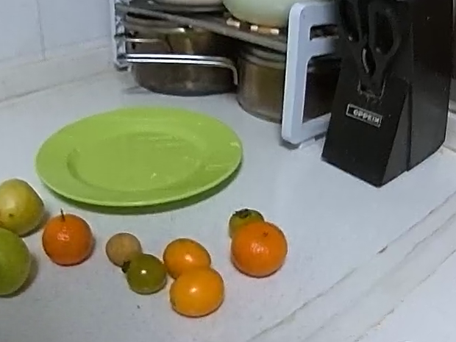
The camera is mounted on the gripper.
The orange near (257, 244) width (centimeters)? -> Roughly 4.2 cm.
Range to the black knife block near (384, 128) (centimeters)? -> Roughly 42.2 cm.
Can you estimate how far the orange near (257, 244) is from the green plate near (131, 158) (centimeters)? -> Roughly 21.6 cm.
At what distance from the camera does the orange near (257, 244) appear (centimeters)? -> Roughly 32.9 cm.
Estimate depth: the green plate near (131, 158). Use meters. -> Roughly 0.493 m.
